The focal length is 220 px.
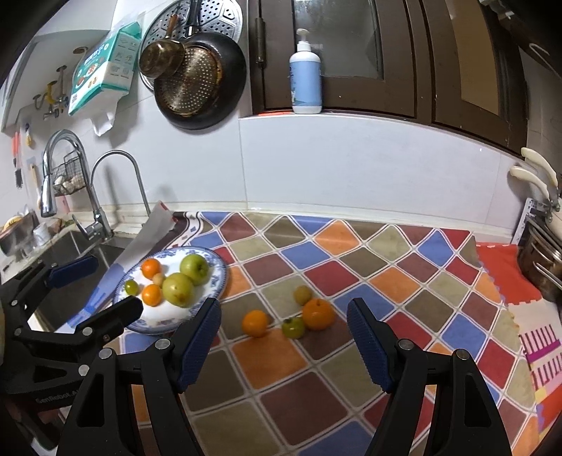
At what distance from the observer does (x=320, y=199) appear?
1.455 feet

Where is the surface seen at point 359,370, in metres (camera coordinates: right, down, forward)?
(0.086, 0.148, 0.206)

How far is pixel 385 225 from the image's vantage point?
0.402 meters

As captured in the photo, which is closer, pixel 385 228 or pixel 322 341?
pixel 322 341

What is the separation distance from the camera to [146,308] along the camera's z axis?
0.285m

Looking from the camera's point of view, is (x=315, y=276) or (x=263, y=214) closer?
(x=315, y=276)

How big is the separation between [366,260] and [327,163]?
20.1cm

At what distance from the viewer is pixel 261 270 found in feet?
1.211

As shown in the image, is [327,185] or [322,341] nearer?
[322,341]

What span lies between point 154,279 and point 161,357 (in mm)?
312

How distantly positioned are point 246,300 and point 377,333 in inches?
10.00

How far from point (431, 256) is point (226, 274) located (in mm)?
398

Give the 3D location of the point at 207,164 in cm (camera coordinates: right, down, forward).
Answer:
(-17.5, -17.6, 45.1)

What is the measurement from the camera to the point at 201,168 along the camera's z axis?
45.8cm

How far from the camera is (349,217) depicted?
42.8cm

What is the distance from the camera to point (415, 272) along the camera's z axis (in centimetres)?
33.9

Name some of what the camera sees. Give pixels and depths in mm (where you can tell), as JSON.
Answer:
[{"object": "small green fruit", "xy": [293, 327], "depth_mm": 242}, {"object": "yellowish fruit", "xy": [303, 294], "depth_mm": 291}, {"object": "sink", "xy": [79, 298]}, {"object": "blue-patterned white plate", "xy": [220, 277], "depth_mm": 340}, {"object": "soap bottle", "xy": [306, 74], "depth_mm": 314}]

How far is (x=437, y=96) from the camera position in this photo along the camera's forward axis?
1.008 ft
